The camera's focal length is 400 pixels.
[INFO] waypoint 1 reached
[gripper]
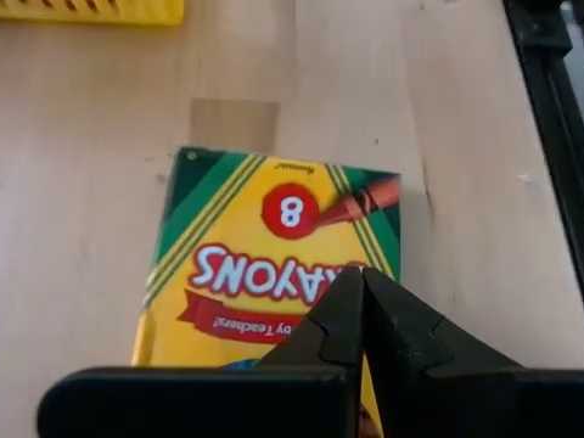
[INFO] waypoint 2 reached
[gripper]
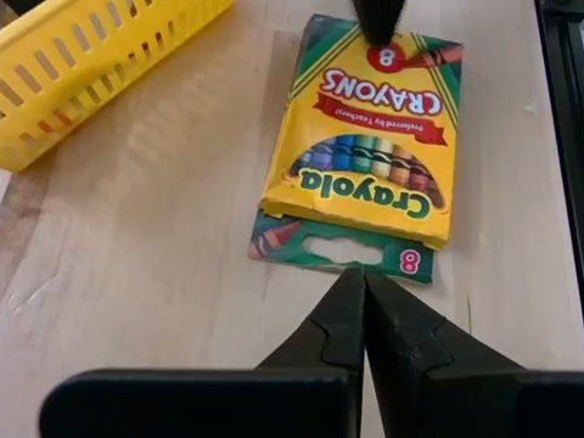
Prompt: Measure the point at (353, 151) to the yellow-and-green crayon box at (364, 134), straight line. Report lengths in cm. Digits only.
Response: 0.9

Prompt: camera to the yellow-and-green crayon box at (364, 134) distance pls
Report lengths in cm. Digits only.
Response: 15.8

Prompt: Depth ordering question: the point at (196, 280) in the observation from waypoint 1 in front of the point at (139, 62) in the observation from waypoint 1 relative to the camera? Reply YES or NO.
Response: YES

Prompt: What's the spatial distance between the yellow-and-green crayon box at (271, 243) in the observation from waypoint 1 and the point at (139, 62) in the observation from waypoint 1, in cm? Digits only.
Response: 8.8

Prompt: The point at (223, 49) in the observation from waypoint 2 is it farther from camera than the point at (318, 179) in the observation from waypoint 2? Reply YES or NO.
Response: YES

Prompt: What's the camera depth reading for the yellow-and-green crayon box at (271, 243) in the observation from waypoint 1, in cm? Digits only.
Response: 11.3

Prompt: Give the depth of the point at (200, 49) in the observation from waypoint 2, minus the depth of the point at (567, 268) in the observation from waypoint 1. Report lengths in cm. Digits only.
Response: 5.0

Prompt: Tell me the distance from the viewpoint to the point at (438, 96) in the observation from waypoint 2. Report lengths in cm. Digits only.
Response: 16.6

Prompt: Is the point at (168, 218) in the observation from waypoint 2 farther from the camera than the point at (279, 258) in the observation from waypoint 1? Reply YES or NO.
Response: YES

